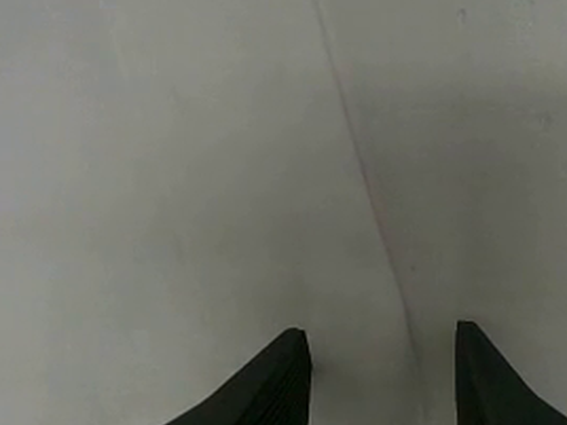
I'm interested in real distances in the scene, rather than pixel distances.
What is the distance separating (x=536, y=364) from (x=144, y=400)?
83 mm

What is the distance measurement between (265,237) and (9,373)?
0.234ft

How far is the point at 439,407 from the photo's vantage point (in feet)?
0.503

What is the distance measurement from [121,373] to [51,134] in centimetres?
5.1

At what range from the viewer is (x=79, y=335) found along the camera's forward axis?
18.2cm

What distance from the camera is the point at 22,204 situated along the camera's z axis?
0.181 m

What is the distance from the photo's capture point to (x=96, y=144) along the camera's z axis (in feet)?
0.561

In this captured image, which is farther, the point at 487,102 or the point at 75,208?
the point at 75,208

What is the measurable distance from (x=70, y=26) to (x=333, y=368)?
83mm

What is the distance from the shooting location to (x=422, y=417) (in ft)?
0.508

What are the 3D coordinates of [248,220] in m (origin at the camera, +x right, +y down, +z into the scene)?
(-0.006, 0.002, 0.161)

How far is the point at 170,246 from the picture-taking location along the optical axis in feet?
0.554

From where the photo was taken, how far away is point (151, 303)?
17.3 centimetres

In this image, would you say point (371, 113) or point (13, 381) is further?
point (13, 381)

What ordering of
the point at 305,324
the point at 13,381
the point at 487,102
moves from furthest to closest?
1. the point at 13,381
2. the point at 305,324
3. the point at 487,102

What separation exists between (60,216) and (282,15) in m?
0.064

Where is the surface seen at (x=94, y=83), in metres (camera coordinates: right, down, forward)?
(-0.036, -0.025, 0.168)

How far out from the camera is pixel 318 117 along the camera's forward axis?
151 mm

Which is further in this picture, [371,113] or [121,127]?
[121,127]

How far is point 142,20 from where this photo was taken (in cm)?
16.1

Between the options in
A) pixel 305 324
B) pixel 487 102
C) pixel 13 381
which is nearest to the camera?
pixel 487 102

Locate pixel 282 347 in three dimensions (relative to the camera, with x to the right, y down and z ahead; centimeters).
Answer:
(0.0, 2.2, 13.5)
